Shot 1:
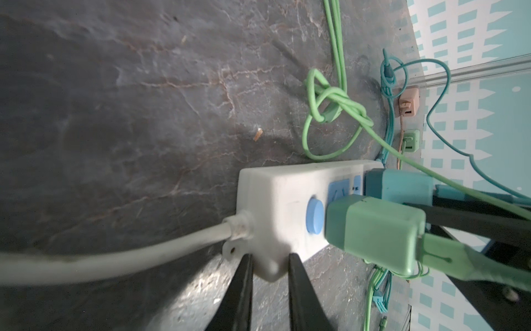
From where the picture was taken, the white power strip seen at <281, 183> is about 8.9 centimeters away.
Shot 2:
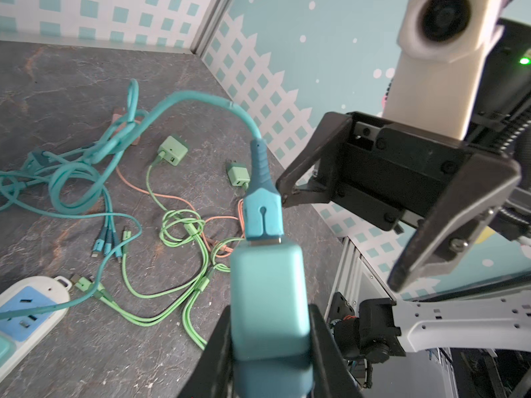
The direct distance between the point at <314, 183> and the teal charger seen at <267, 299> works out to 11.8 centimeters.
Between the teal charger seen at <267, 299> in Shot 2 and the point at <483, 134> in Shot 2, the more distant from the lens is the point at <483, 134> in Shot 2.
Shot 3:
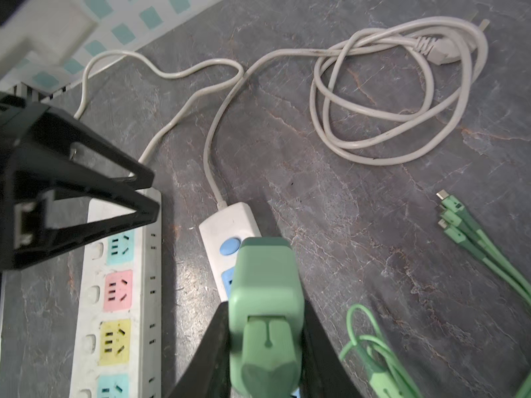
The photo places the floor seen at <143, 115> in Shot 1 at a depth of 7.3 centimeters.
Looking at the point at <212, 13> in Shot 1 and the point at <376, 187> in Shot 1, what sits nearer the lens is the point at <212, 13> in Shot 1.
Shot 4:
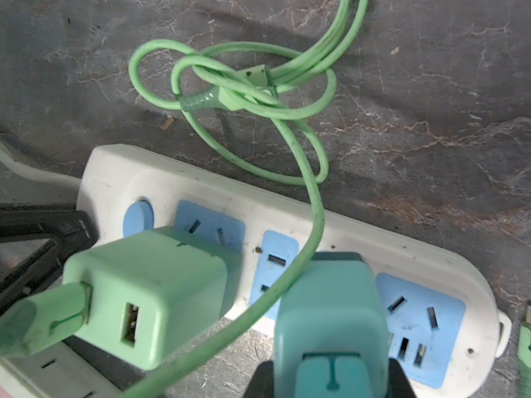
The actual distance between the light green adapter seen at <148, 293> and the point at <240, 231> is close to 4.4 centimeters.
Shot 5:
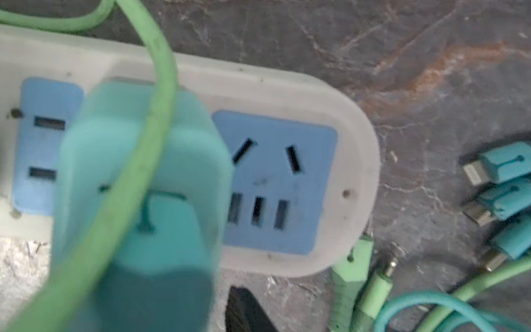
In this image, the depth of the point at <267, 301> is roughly 15.9 centimeters.
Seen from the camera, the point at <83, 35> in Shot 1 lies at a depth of 6.1 centimeters.
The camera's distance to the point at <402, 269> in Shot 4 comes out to 12.3 centimeters.
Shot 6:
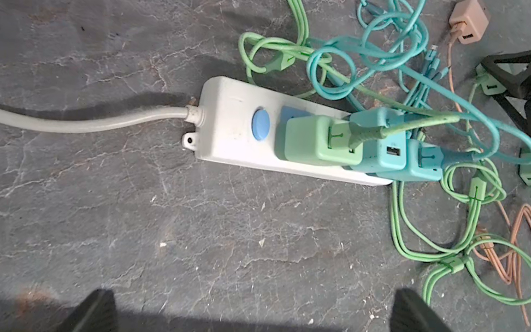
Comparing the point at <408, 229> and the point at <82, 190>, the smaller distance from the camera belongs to the point at <82, 190>.
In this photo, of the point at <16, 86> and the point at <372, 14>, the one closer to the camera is the point at <16, 86>.
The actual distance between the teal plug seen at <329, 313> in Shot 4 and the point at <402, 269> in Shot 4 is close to 5.9 centimeters.
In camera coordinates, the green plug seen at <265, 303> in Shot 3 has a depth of 7.7 centimeters.
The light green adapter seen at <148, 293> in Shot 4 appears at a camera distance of 11.7 centimeters.
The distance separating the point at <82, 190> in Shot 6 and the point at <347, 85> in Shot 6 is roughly 18.8 centimeters.
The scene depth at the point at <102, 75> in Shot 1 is 6.4 centimeters.
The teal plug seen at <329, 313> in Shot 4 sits 7.7 centimeters from the camera.
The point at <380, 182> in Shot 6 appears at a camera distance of 32.2 centimeters.
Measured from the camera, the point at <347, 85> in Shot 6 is 26.5 centimeters away.
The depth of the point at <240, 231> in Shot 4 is 15.0 centimeters.
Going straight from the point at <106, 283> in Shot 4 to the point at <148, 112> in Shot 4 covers 10.4 centimeters.
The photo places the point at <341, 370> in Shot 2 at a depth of 6.2 centimeters.
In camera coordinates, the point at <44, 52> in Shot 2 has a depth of 36.6 centimeters.
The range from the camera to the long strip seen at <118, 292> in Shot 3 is 22.6 centimeters.
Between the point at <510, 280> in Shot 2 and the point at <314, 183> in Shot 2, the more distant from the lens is the point at <510, 280> in Shot 2.
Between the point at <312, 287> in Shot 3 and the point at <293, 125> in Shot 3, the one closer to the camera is the point at <312, 287> in Shot 3.
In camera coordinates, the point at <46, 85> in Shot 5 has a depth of 8.7 centimeters.
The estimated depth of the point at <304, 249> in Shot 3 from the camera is 22.2 centimeters.
